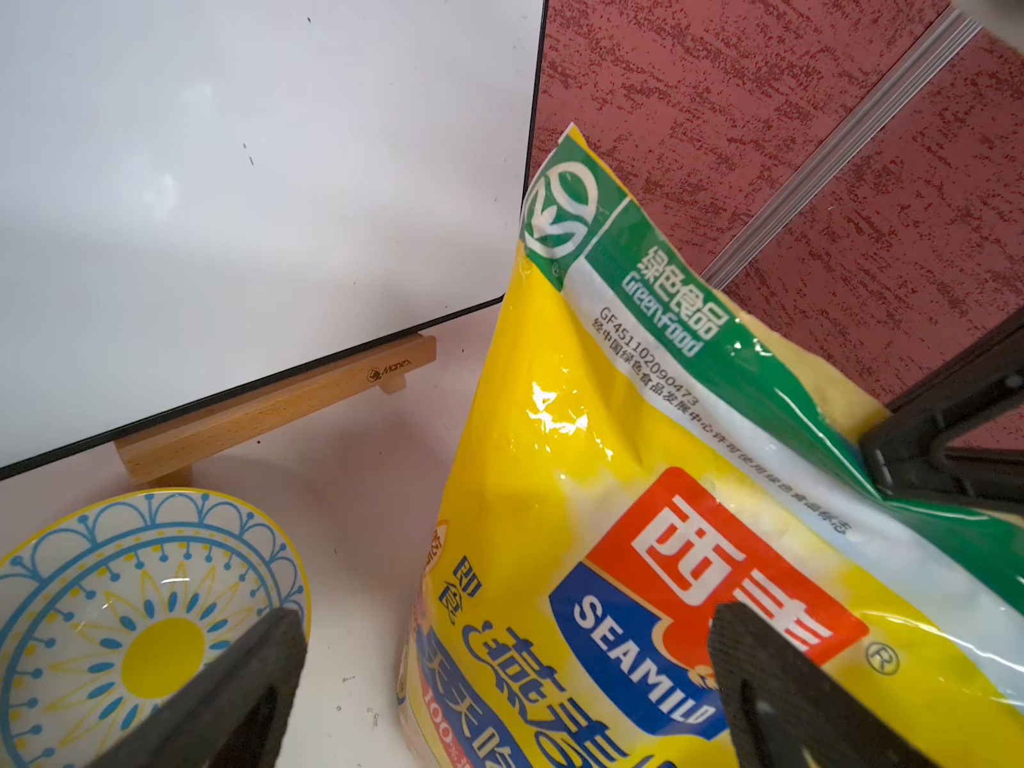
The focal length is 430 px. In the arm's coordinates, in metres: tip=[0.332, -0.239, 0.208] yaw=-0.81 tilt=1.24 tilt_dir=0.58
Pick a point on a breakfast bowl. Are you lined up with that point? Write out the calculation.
Breakfast bowl: pixel (64, 599)
Spot straight below the gripper: (341, 720)
Offset right in the picture ~ -0.132 m
Offset up in the picture ~ 0.034 m
Picture right, in the arm's axes = (cos(yaw), sin(yaw)) = (cos(-0.81), sin(-0.81)) = (0.689, -0.724)
Picture up, in the arm's axes = (-sin(yaw), cos(yaw)) = (0.724, 0.689)
Move = offset right * picture right + offset up * picture up = -0.132 * (0.689, -0.724) + 0.034 * (0.724, 0.689) = (-0.066, 0.119) m
Goal = tip + move = (0.332, -0.239) + (-0.066, 0.119) = (0.266, -0.120) m
Length of the move = sqrt((-0.066)**2 + 0.119**2) = 0.136 m
Lined up (within 0.02 m)? 0.136 >= 0.02, so no
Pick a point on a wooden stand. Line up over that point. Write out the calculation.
Wooden stand: pixel (269, 411)
Spot straight below the gripper: (341, 720)
Offset right in the picture ~ -0.081 m
Offset up in the picture ~ 0.127 m
Picture right, in the arm's axes = (cos(yaw), sin(yaw)) = (cos(-0.81), sin(-0.81)) = (0.689, -0.724)
Picture up, in the arm's axes = (-sin(yaw), cos(yaw)) = (0.724, 0.689)
Move = offset right * picture right + offset up * picture up = -0.081 * (0.689, -0.724) + 0.127 * (0.724, 0.689) = (0.036, 0.146) m
Goal = tip + move = (0.332, -0.239) + (0.036, 0.146) = (0.368, -0.093) m
Length of the move = sqrt(0.036**2 + 0.146**2) = 0.150 m
Lined up before moving (within 0.02 m)? 0.150 >= 0.02, so no
